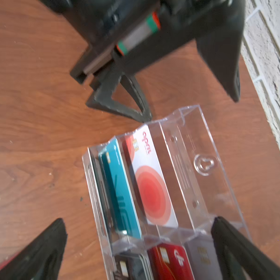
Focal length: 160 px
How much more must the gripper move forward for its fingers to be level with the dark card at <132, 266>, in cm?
~1.4 cm

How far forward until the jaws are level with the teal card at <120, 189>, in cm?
~5.8 cm

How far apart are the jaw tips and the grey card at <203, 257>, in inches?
~3.1 in

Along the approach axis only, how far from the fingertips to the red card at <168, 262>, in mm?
~17 mm

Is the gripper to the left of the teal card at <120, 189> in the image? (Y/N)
N

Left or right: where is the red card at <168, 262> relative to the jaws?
right

